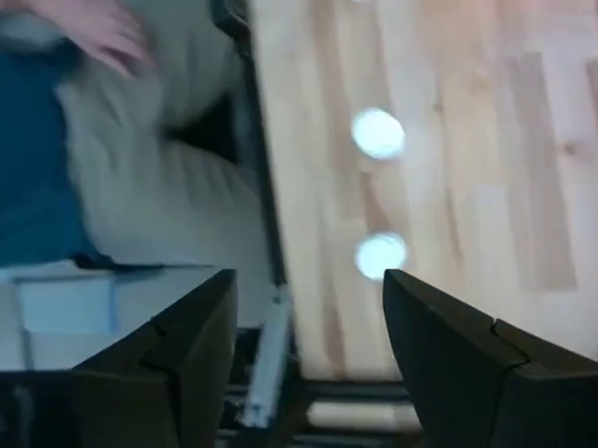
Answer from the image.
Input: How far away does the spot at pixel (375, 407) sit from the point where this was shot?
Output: ~44.0 centimeters
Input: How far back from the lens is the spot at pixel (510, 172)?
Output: ~38.4 centimeters
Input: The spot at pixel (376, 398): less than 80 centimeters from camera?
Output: yep
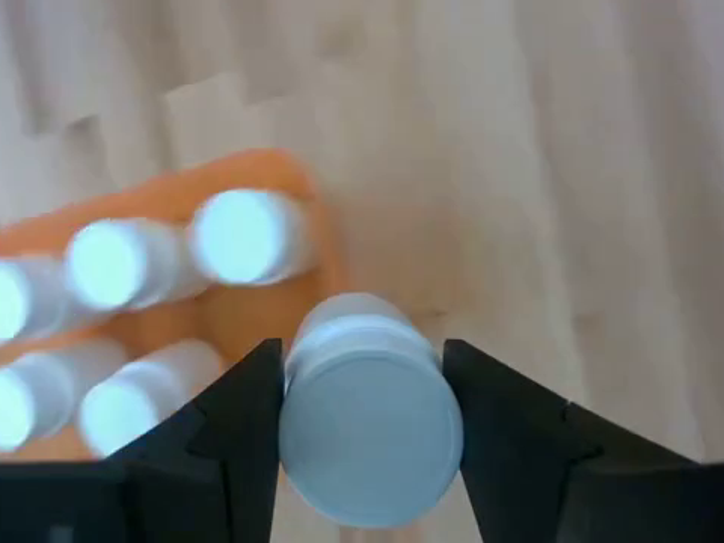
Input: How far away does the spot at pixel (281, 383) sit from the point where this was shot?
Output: ~9.3 centimeters
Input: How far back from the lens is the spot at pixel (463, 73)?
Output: ~24.9 centimeters
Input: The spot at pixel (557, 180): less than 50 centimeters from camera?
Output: yep
